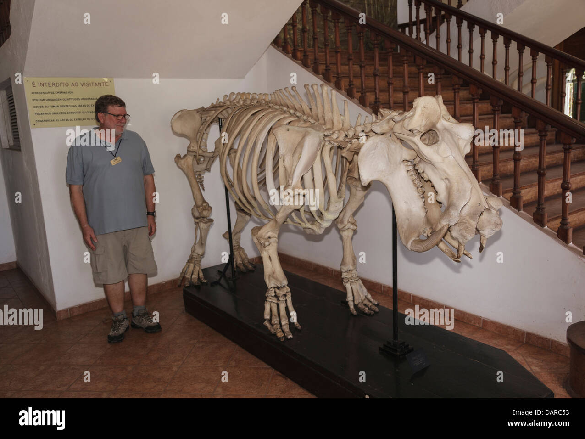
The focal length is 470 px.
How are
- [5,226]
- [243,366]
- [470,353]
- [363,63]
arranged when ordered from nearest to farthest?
1. [470,353]
2. [243,366]
3. [363,63]
4. [5,226]

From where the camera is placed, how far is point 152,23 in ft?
15.0

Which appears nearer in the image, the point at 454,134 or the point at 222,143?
the point at 454,134

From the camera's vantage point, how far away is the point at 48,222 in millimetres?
4943

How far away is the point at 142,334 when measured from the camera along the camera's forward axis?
468 cm

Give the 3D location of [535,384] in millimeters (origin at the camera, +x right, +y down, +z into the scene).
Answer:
(1487, 1011, 2846)

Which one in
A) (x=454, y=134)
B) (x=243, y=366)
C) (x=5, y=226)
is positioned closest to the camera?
(x=454, y=134)

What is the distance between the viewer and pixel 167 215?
5.80 metres

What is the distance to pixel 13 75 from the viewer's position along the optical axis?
15.9ft

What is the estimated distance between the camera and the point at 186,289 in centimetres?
505

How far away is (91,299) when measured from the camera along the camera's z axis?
534 centimetres

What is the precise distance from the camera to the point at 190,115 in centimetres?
519

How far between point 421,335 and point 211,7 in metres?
3.73

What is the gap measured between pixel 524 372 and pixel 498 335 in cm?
141

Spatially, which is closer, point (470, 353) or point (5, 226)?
point (470, 353)

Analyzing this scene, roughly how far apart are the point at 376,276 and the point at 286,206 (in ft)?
7.72

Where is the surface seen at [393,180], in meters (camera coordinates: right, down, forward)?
(0.58, -0.22, 2.68)

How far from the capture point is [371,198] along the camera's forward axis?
5263 millimetres

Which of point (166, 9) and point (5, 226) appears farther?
point (5, 226)

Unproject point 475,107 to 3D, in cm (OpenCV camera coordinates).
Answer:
(165, -101, 420)

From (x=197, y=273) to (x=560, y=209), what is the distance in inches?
150

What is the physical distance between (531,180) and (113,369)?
4.47 m

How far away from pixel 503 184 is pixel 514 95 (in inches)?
44.6
